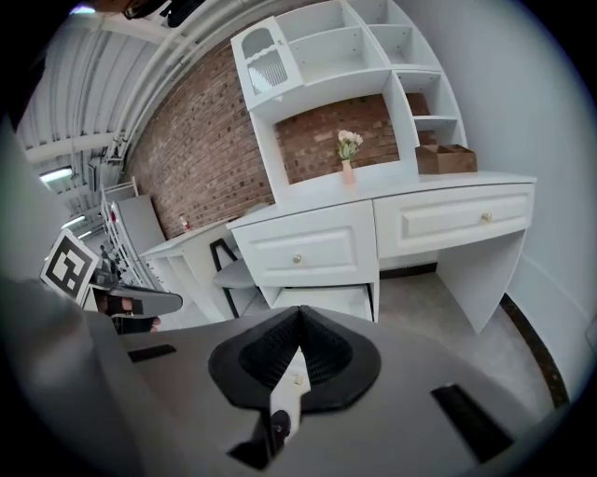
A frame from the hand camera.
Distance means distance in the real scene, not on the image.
Going straight from the spot at pixel [244, 186] to the spot at pixel [358, 244] covers 107 centimetres.
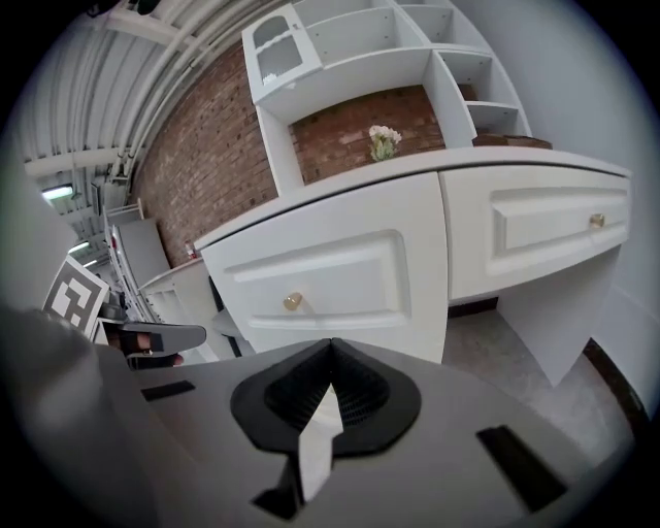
Going straight from the spot at pixel [264, 335] to the spot at pixel [420, 319] covers 28 centimetres.
